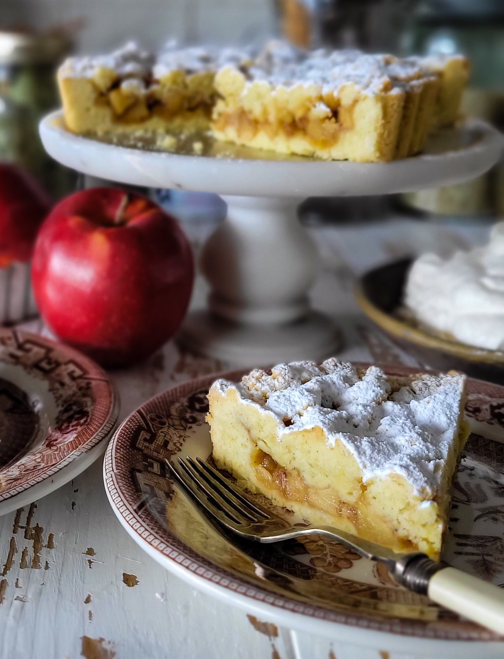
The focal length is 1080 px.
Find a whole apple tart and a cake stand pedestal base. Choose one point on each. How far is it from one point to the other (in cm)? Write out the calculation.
Whole apple tart: at (265, 97), depth ~ 51.4 cm
Cake stand pedestal base: at (259, 288), depth ~ 56.4 cm
Difference in the image plane ~ 8.9 cm
Depth difference = 56.4 - 51.4 = 5.0 cm
Distance = sqrt(difference in the image plane**2 + depth difference**2) = sqrt(8.9**2 + 5.0**2) = 10.2 cm
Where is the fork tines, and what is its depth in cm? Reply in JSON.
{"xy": [216, 491], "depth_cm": 40.0}
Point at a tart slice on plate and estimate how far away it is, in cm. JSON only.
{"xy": [345, 445], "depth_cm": 38.2}
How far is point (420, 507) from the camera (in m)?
0.369
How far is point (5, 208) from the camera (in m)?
0.574
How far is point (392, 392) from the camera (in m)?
0.423
